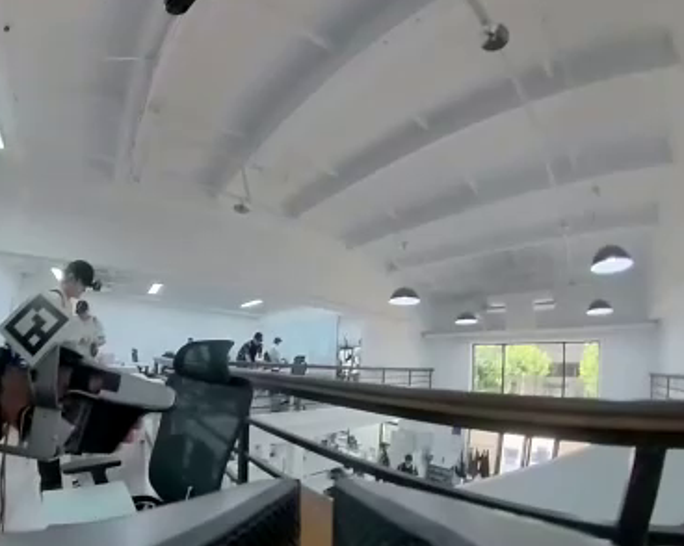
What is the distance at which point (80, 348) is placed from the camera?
7.82 inches

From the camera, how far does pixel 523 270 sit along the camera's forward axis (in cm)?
587.3

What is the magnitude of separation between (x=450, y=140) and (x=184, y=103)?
3045mm

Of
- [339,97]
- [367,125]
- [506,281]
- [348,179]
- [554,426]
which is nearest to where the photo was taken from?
[554,426]

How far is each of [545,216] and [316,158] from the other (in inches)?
149.22

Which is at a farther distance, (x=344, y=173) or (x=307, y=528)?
(x=344, y=173)

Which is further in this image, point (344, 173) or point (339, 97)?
point (344, 173)

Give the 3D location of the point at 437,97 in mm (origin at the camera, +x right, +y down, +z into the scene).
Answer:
(1045, -1944, 2907)

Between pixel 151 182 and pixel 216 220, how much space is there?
1208 mm

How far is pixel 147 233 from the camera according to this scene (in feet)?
12.443

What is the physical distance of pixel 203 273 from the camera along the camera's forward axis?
4.394m

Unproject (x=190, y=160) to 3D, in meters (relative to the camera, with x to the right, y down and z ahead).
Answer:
(-2.000, -1.615, 3.510)

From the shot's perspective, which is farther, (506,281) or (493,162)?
(506,281)

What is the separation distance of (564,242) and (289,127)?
16.264 feet

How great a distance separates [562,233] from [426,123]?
10.421 ft

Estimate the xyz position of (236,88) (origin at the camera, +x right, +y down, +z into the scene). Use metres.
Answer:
(-1.012, -1.948, 2.628)

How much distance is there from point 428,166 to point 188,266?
12.971 feet

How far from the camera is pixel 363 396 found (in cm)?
71.2

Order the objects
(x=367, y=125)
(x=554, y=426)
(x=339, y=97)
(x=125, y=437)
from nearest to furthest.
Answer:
(x=125, y=437), (x=554, y=426), (x=339, y=97), (x=367, y=125)

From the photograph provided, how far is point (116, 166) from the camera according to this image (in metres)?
3.019

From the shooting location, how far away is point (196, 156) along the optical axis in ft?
11.361

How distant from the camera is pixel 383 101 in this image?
2999 millimetres

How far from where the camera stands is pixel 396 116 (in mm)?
3223
